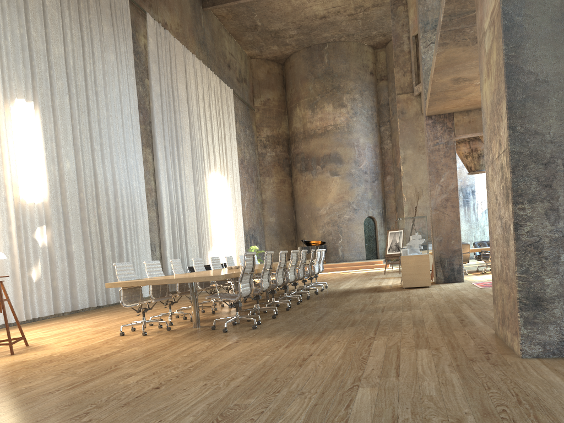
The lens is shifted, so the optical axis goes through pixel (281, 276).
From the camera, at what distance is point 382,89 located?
26020 mm

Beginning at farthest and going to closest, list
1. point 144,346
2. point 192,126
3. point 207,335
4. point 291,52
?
point 291,52
point 192,126
point 207,335
point 144,346

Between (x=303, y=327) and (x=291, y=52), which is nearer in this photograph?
(x=303, y=327)

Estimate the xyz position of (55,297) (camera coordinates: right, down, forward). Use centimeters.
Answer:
(-477, 43, 1020)

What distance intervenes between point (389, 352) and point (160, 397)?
2.04 meters

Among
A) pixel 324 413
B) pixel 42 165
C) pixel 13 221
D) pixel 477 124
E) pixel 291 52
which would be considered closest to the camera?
pixel 324 413

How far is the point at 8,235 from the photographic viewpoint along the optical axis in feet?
30.0

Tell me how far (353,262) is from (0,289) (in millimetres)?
18513

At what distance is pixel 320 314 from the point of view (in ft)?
24.3

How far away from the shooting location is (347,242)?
82.4 feet

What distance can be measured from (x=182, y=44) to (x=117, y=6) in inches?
180

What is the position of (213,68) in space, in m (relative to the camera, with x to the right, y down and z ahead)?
(-2.88, -8.84, 20.52)

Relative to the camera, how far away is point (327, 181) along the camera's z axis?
82.4 feet

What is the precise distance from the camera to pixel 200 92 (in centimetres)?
1855

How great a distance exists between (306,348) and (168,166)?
39.8 feet

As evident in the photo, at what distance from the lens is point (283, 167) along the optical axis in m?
26.8

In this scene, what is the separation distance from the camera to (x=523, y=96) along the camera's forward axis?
3.64 m

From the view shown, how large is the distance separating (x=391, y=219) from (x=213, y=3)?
13587 millimetres

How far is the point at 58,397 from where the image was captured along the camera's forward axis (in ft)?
12.1

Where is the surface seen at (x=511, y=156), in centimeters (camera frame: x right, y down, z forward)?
(175, -92, 369)

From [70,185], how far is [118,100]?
11.1ft

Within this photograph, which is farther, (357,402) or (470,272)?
(470,272)

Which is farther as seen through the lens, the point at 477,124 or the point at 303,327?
the point at 477,124
